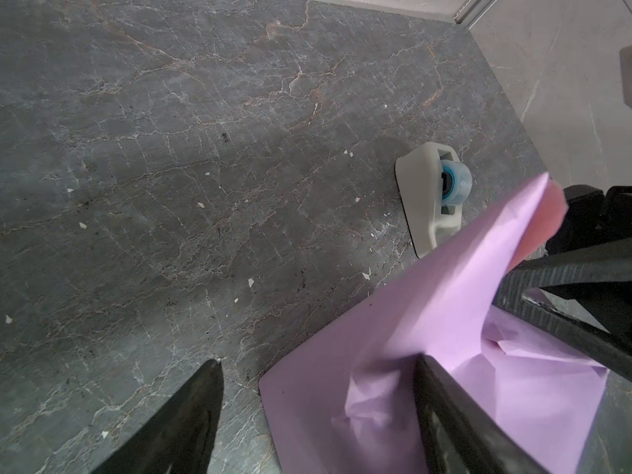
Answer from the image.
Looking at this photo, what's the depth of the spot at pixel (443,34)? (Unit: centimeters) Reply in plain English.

The spot at pixel (443,34) lies at roughly 48.3 cm from the camera.

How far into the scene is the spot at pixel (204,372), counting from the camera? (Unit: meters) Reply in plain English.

The spot at pixel (204,372) sits 0.087 m from the camera.

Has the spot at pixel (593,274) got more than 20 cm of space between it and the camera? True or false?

False.

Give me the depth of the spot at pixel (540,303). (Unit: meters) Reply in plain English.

The estimated depth of the spot at pixel (540,303) from the camera is 0.123 m.

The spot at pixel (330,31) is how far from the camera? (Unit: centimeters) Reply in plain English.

The spot at pixel (330,31) has a depth from the camera of 33.8 cm.

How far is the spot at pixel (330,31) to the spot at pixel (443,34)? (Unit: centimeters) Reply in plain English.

The spot at pixel (330,31) and the spot at pixel (443,34) sit about 28.6 cm from each other.

